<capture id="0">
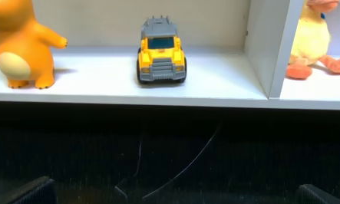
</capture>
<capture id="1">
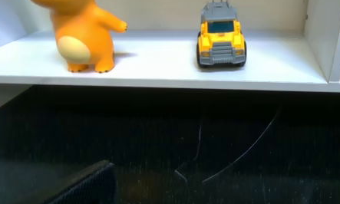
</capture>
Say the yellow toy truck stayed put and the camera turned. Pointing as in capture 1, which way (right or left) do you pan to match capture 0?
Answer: right
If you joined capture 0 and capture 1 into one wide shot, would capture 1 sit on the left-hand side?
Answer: yes
